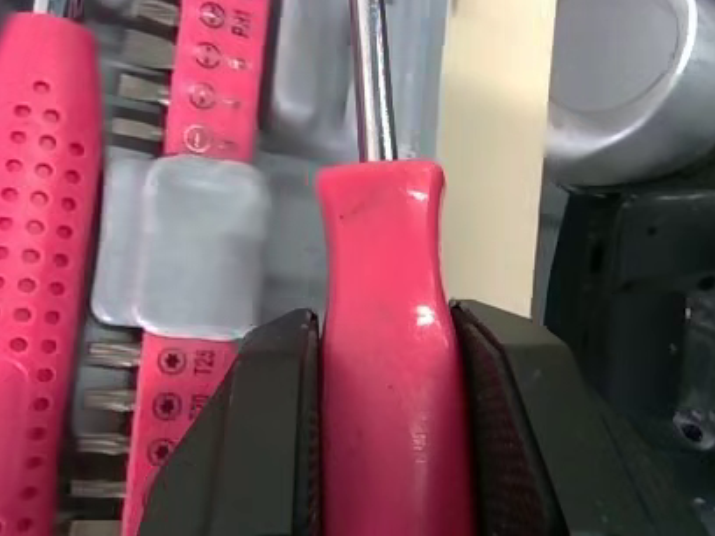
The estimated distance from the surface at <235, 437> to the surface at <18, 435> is 5.6 centimeters.
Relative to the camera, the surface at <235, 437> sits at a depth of 6.8 centimeters.
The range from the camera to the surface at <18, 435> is 10.5 centimeters.
